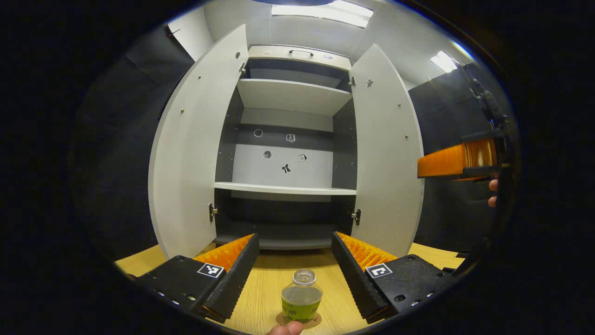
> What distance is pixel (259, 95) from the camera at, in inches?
22.2
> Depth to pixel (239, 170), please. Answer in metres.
0.660
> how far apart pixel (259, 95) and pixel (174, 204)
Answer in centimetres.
58.3
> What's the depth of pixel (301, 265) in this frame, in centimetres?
45.0
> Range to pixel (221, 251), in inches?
3.8
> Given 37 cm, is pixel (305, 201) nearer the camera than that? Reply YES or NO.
NO
